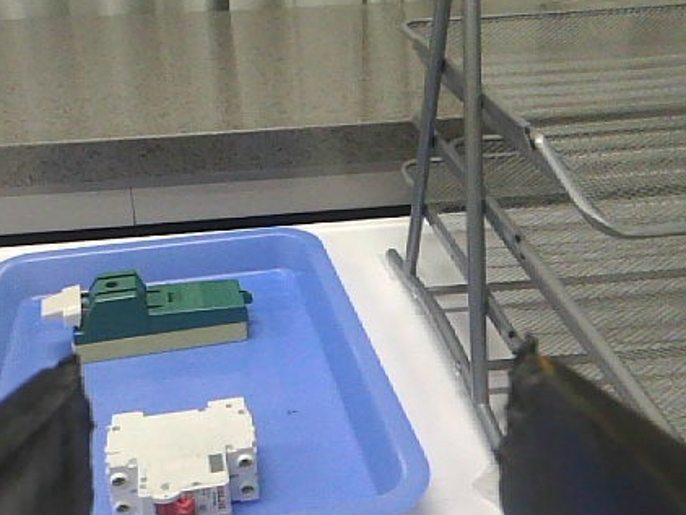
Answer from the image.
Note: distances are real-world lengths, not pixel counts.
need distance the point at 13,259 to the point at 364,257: around 0.283 m
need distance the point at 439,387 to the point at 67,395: around 0.436 m
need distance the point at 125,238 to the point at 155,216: around 0.036 m
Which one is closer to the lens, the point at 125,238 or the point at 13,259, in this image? the point at 13,259
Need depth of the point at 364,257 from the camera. around 0.679 m
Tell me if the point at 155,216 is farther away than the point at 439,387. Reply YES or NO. YES
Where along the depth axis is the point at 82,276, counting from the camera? around 0.620 m
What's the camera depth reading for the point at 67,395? around 0.100 m
